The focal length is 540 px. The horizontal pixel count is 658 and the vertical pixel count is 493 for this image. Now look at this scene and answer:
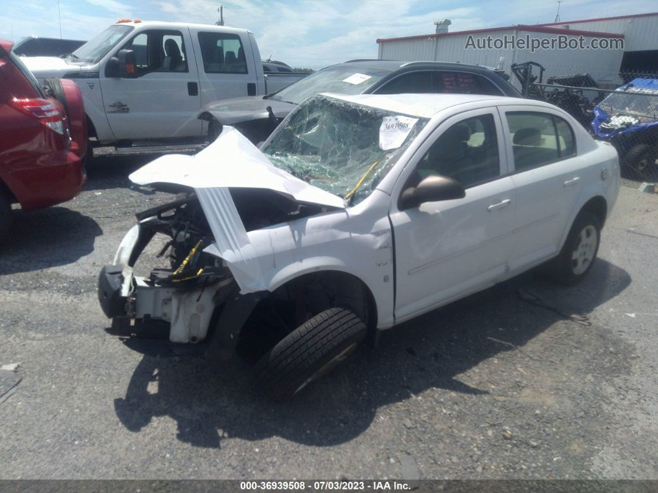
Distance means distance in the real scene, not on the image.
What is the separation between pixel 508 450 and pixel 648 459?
0.74m

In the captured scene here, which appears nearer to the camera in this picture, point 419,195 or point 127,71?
point 419,195

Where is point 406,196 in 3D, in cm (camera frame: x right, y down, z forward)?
(48, -31, 331)

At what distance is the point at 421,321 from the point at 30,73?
14.7 ft

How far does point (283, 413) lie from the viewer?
3.10 m

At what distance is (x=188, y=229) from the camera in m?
3.25

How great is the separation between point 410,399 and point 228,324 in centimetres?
122

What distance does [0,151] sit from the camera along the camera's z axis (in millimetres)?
4754

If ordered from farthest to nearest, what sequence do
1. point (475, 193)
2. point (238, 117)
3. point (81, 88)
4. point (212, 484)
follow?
point (81, 88) > point (238, 117) > point (475, 193) > point (212, 484)

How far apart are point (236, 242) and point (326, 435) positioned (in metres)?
1.17

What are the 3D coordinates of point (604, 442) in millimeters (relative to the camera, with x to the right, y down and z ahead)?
(1540, 1097, 3008)

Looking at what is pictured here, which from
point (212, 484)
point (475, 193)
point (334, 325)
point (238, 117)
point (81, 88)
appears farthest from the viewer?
point (81, 88)

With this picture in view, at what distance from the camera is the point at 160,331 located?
3.06 metres

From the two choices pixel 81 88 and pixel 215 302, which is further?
pixel 81 88

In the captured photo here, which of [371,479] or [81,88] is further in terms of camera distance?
[81,88]

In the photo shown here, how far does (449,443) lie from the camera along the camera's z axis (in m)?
2.94

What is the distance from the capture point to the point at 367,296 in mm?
3312

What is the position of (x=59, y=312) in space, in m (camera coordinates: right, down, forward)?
(-2.06, 0.50, 4.11)

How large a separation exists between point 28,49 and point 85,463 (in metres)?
17.5

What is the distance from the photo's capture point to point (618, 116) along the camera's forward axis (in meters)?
10.4

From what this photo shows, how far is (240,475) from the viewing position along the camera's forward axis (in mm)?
2641

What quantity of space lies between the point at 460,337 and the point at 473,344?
12 cm

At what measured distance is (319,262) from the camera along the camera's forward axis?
301 cm
